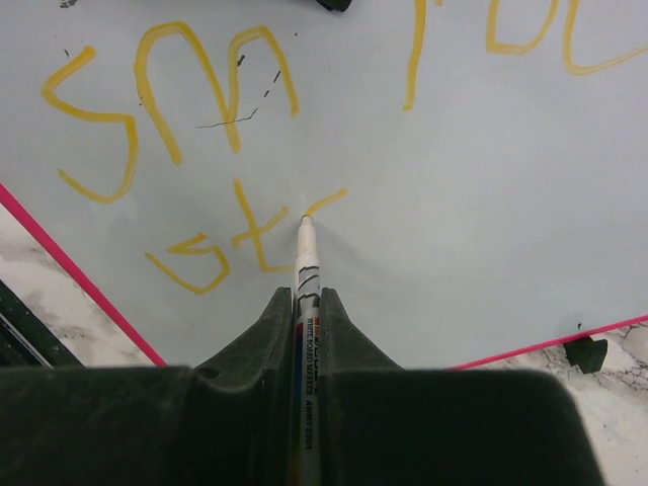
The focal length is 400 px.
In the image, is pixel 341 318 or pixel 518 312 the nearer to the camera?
pixel 341 318

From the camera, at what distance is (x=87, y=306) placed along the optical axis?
34.3 cm

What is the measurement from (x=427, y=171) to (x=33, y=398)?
0.546ft

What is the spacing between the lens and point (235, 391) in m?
0.04

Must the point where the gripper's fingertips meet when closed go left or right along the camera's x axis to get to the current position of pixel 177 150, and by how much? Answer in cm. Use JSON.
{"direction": "left", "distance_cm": 5.2}

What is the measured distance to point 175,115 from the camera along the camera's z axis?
0.478 ft

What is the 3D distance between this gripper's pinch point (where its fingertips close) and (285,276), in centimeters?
5.9

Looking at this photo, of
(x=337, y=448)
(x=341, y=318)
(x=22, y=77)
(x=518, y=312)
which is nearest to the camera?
(x=337, y=448)

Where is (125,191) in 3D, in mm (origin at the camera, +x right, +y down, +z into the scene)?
(-83, -22, 162)

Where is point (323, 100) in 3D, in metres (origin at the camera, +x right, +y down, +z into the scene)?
(-0.001, -0.055, 0.150)

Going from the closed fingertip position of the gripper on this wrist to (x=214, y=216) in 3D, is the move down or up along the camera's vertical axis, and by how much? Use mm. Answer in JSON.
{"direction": "up", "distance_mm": 32}

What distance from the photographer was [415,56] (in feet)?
0.48

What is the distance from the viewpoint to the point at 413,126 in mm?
162

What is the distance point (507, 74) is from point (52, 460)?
17.6 cm

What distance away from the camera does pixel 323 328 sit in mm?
102

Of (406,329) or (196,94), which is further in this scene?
(406,329)

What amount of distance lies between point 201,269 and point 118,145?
0.224 ft

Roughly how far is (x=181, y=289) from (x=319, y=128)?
0.349ft

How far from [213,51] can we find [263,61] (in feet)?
0.06

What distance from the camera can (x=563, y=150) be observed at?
0.595ft

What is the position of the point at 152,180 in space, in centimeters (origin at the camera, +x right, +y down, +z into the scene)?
(-7.1, -2.6, 16.1)

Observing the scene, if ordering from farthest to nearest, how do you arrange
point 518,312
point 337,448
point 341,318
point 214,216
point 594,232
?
1. point 518,312
2. point 594,232
3. point 214,216
4. point 341,318
5. point 337,448

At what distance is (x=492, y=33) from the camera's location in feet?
0.48

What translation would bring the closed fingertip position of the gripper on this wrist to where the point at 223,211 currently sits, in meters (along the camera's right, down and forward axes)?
(-0.039, -0.035, 0.025)

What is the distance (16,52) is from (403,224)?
162mm

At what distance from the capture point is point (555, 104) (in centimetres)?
16.6

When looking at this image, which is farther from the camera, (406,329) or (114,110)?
(406,329)
